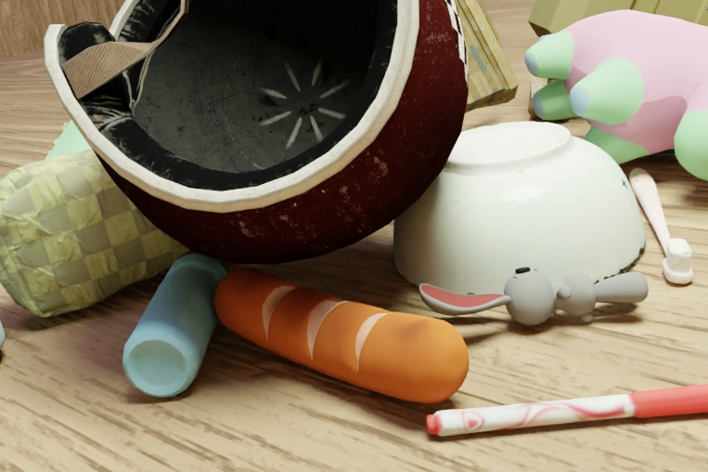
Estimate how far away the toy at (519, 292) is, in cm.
44.0
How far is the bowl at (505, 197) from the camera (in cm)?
53.0
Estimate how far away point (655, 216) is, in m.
0.523
